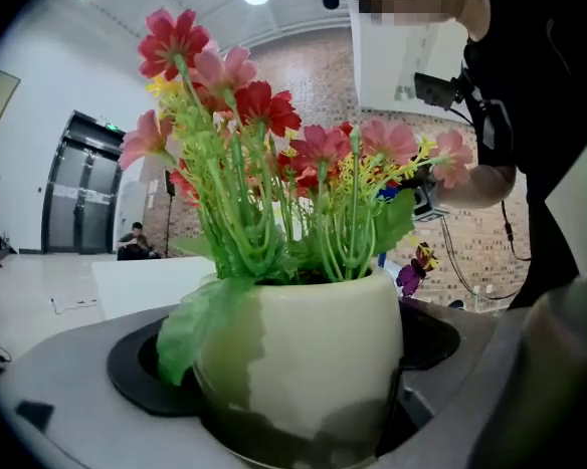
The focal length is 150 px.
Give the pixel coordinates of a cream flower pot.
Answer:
(300, 359)

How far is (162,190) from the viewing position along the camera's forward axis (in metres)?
2.49

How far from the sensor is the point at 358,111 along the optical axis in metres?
1.47

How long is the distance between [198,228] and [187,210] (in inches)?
17.34

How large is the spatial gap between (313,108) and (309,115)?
13.2 cm

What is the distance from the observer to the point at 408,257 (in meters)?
1.25

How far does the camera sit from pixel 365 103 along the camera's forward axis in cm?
138.3

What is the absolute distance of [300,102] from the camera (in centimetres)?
170.1

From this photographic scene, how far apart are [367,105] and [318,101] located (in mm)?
649

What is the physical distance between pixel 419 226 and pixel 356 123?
4.451 feet

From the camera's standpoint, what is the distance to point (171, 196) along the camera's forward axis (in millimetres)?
2030

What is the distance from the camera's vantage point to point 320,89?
1622mm

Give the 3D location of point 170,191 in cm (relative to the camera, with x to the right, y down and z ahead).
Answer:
(-196.0, -67.4, 198.9)

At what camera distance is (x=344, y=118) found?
151.8 cm

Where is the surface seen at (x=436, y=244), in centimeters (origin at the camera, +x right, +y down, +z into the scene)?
(141.6, 11.1, 118.0)
